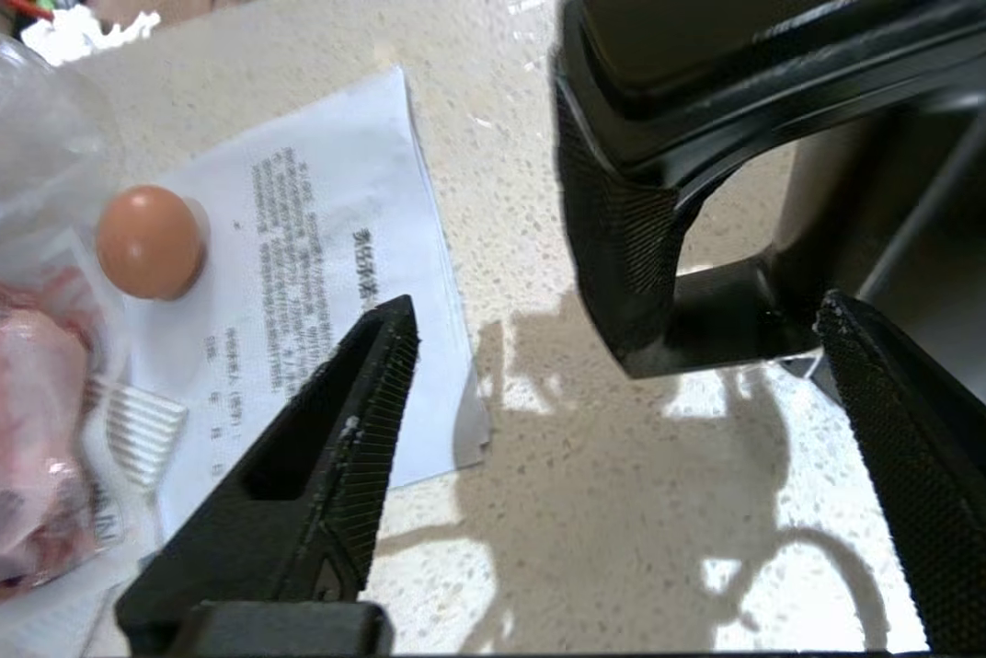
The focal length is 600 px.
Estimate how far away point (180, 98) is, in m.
0.367
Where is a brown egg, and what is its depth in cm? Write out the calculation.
Position in the image: (149, 241)
Edge pixels: (132, 296), (168, 189)
Size in pixels = √((168 - 132)² + (296 - 189)²) = 113 px
True size ≈ 5.7 cm
Depth = focal length × true size / size in pixels = 600 × 5.7 / 113 = 30.3 cm
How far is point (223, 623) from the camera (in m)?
0.061
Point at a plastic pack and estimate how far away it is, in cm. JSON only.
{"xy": [23, 415], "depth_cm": 27.7}
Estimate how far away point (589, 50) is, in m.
0.088
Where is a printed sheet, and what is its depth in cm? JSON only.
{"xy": [327, 258], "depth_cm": 30.2}
